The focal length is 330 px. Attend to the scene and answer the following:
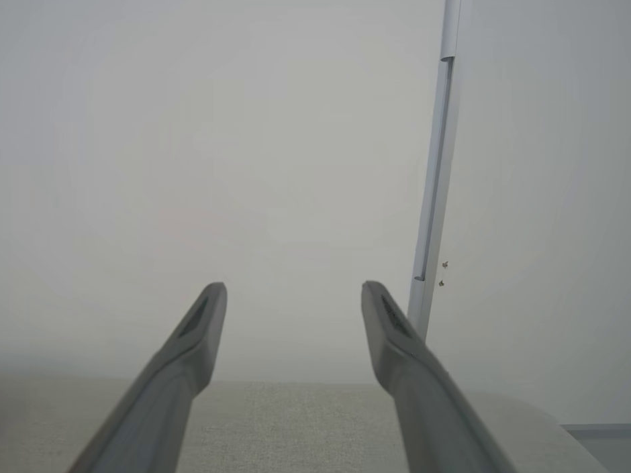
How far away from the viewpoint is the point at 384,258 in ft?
1.958

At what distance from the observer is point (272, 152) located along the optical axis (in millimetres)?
531

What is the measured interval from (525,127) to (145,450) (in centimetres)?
69.4

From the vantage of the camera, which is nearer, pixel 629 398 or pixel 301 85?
pixel 301 85

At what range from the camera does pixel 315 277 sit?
1.932ft

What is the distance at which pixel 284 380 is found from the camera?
2.052ft

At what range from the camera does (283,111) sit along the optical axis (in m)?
0.518

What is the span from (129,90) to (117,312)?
0.378m

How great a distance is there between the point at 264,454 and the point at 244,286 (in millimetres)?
290

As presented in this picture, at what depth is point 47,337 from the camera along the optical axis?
1.838ft

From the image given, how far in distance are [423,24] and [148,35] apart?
1.357 feet

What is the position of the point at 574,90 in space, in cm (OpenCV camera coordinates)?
(43.5, -24.6, 58.1)

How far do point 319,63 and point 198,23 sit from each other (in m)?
0.189

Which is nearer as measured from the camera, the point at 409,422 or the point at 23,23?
the point at 409,422

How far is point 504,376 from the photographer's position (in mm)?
721

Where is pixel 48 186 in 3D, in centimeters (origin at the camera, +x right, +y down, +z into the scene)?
(-43.6, -8.1, 50.2)

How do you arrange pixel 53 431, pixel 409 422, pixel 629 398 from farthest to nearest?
pixel 629 398 → pixel 53 431 → pixel 409 422

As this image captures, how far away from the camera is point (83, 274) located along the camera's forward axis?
1.777 feet

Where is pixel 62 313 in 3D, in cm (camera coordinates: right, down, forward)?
(-45.2, 13.9, 55.4)

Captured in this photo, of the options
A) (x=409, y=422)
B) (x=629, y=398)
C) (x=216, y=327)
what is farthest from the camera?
(x=629, y=398)

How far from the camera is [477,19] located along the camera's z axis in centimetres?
52.7

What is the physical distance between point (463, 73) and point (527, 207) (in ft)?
0.877

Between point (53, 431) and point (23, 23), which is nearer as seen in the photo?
point (53, 431)
